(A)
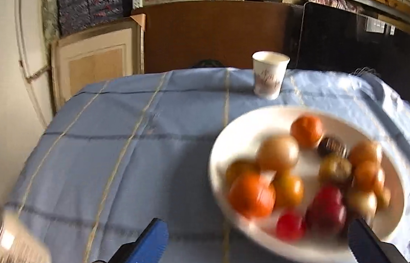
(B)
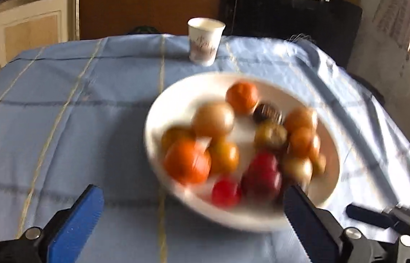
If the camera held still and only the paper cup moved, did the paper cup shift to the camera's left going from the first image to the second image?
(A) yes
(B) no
(A)
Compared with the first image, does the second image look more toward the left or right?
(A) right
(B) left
(A)
